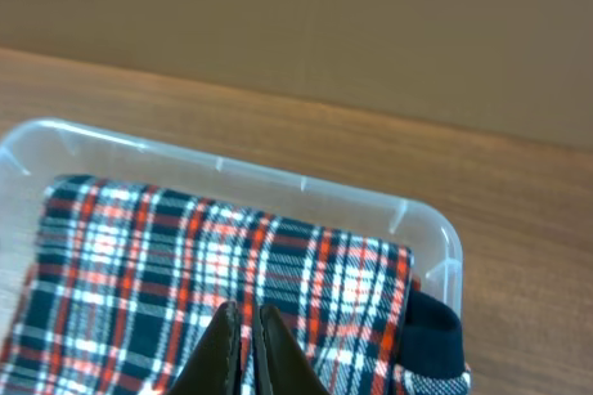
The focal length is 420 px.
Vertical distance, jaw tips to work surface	23.9 cm.
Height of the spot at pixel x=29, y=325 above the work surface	8.9 cm.
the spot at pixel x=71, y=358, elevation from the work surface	8.3 cm.
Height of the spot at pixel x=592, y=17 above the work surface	14.5 cm.
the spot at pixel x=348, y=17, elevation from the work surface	11.1 cm.
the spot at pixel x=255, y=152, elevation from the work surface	0.0 cm.
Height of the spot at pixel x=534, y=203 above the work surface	0.0 cm.
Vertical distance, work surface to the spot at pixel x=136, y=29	5.7 cm.
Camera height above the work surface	33.8 cm.
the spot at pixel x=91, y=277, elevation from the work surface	9.8 cm.
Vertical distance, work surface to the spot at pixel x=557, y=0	15.3 cm.
